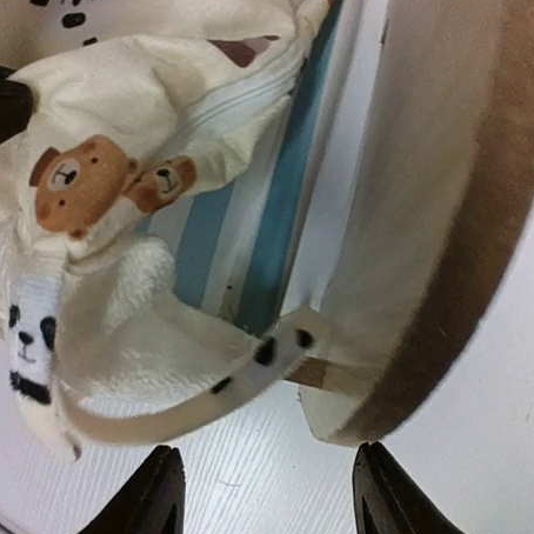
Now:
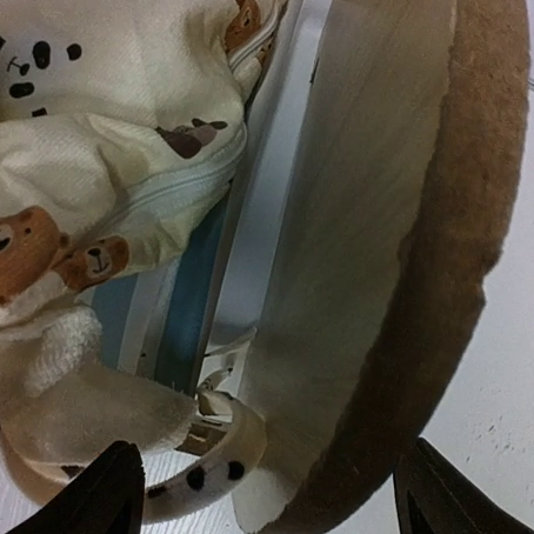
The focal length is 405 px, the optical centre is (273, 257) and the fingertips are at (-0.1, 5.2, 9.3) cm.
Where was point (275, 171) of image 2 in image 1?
[350, 132]
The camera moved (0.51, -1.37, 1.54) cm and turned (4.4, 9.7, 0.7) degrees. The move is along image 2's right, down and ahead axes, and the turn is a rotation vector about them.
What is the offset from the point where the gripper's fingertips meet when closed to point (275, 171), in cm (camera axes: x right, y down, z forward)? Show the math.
In image 1: (350, 132)
Lens distortion: small
With the camera's turn undone = (350, 132) rotated by (-4.4, -9.7, -0.7) degrees = (278, 167)
Shift in y = 167 - 171 = -4 px, too small to triangulate
Estimated depth ≈ 31.9 cm
Right of the camera = (x - centre x) · depth / focal length = (275 - 273) · 31.9 / 405 = 0.2 cm
Down from the camera = (y - centre y) · depth / focal length = (171 - 257) · 31.9 / 405 = -6.8 cm
Offset = (right, down, depth) - fingertips = (0.2, -6.8, 31.9) - (-0.1, 5.2, 9.3) = (0.3, -12.0, 22.6) cm
Between the fingers? no
